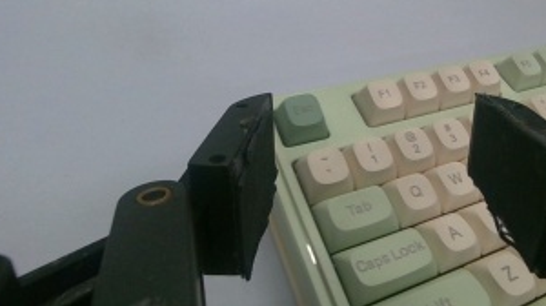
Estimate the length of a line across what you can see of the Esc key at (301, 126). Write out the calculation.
Physical size ≈ 1.9 cm
Edge pixels: (292, 97), (307, 142)
Size in pixels = √((307 - 292)² + (142 - 97)²) = 47 px
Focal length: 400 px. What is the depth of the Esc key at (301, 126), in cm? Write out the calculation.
Depth = focal length × physical size / size in pixels = 400 × 1.9 / 47 = 16.2 cm
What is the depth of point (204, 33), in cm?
24.9
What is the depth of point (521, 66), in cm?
20.0
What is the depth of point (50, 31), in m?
0.23
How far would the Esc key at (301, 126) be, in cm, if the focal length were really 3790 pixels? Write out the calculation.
Depth = focal length × physical size / size in pixels = 3790 × 1.9 / 47 = 153.2 cm
